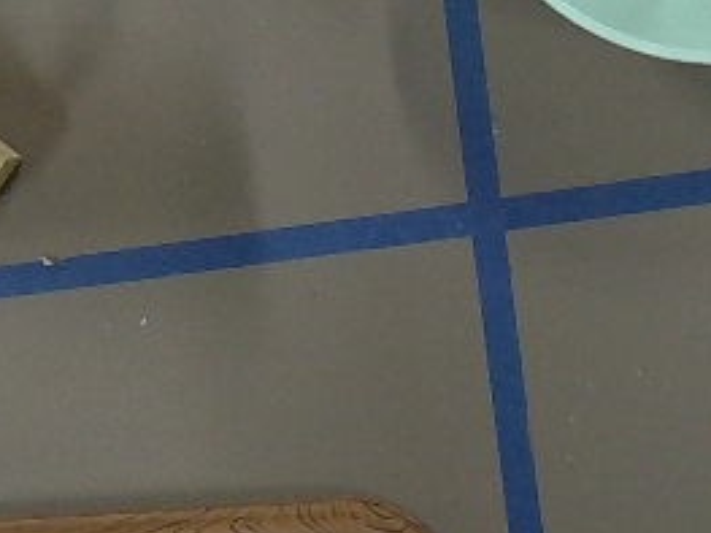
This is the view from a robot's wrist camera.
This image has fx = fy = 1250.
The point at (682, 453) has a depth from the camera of 354 millimeters.
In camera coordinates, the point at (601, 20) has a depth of 309 millimeters.
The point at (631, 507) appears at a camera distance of 357 millimeters.
